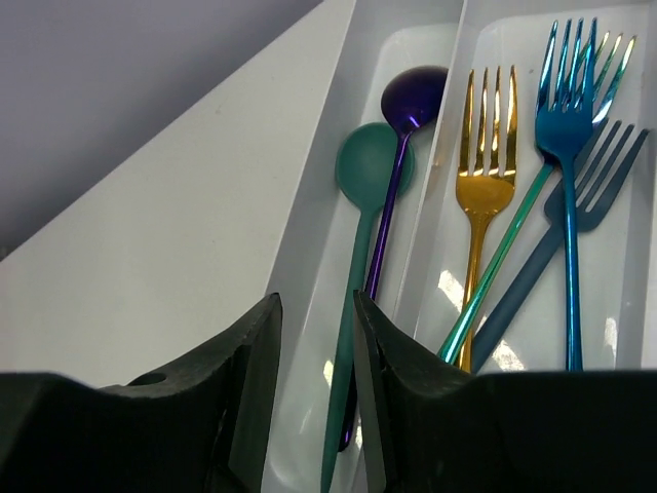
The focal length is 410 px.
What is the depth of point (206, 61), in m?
0.312
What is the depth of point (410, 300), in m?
0.170
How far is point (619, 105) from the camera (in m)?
0.177
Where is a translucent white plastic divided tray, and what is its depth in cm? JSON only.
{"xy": [395, 35], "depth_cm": 24.3}
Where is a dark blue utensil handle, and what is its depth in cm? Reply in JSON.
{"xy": [489, 336], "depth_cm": 16.3}
